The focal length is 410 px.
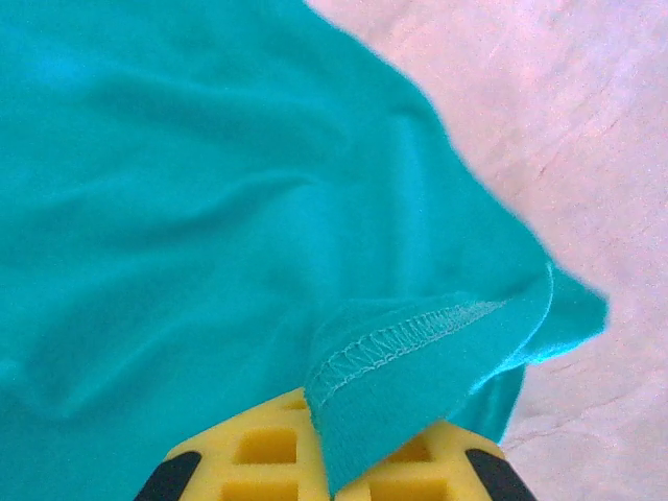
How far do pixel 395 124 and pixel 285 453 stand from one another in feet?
0.657

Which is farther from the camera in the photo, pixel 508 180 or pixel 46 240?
pixel 508 180

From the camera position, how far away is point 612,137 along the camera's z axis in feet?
0.968

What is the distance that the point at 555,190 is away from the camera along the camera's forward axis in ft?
0.867

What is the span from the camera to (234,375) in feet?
0.567

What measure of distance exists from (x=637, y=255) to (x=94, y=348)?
31.8 cm

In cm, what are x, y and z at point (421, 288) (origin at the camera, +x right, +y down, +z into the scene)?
(4.7, 1.8, 20.6)

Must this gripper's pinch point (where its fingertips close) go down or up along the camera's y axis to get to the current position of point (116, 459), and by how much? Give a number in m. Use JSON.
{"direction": "down", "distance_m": 0.044}

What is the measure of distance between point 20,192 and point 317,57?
16.5 cm

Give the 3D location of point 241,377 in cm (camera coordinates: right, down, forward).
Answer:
(-3.6, 5.3, 17.3)

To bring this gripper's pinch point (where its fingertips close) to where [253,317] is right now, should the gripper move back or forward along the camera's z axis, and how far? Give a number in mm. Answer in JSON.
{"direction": "forward", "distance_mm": 90}

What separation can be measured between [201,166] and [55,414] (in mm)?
121

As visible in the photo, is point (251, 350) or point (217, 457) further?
point (251, 350)

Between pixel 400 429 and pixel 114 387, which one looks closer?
pixel 400 429

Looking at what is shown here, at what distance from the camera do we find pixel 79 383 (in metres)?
0.159

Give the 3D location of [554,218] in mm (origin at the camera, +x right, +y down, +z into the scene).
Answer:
(143, -21, 257)

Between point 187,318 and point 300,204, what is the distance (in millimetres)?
76

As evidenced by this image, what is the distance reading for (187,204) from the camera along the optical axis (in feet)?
0.620

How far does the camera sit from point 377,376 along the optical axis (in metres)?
0.072

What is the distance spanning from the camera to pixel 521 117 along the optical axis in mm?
274

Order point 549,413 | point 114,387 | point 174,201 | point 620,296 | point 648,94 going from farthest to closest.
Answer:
point 648,94 > point 620,296 > point 549,413 > point 174,201 > point 114,387

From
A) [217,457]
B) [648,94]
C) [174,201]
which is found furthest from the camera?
[648,94]

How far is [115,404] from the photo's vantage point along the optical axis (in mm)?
160

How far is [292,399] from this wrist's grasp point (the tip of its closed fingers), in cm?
1.5

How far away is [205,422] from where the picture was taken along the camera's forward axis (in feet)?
0.538

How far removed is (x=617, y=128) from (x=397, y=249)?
219mm

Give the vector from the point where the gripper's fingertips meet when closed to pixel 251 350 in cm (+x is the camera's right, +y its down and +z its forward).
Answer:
(-3.4, 0.7, 8.5)
